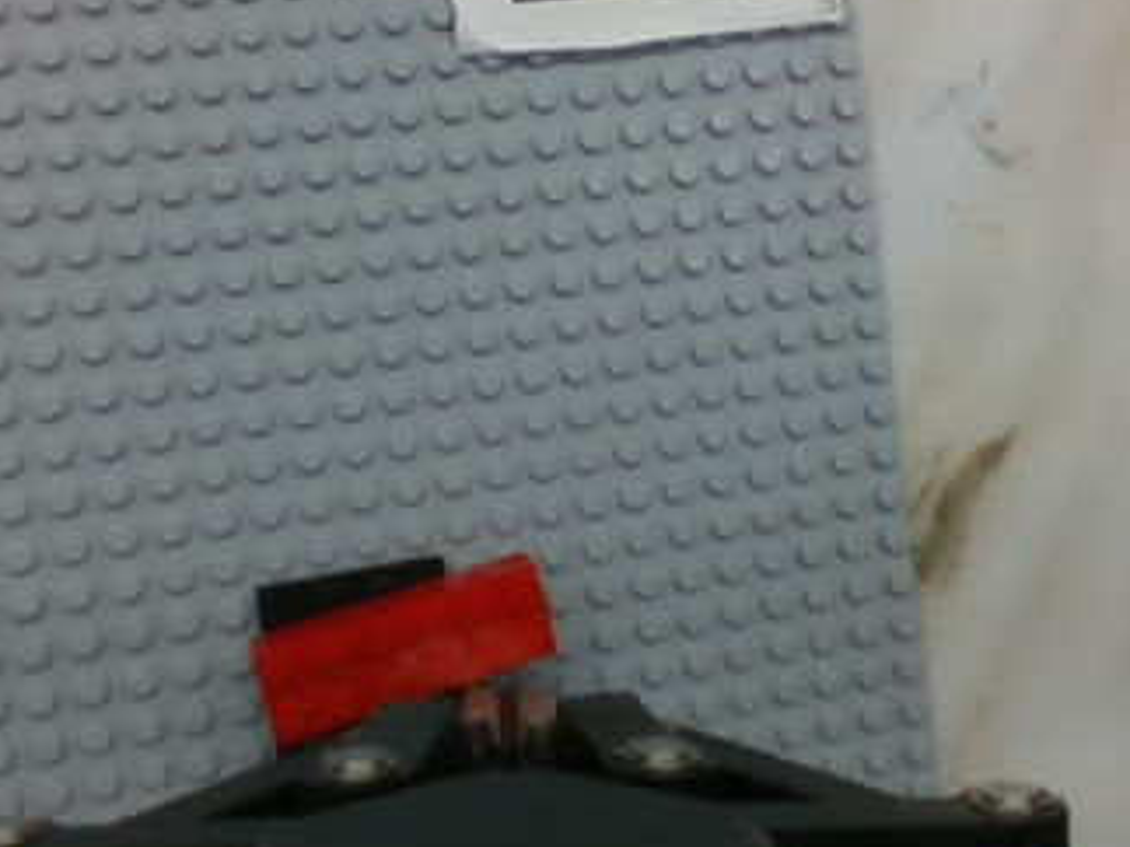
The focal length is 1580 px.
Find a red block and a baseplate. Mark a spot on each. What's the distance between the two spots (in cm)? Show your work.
Red block: at (453, 631), depth: about 26.1 cm
Baseplate: at (26, 295), depth: about 25.6 cm
Offset across the image: about 8.8 cm
Depth offset = 26.1 - 25.6 = 0.5 cm
Straight-line distance = sqrt(offset across the image^2 + depth offset^2) = sqrt(8.8^2 + 0.5^2) = 8.8 cm
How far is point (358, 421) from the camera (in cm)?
27.0
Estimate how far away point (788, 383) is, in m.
0.29
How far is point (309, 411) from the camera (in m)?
0.27
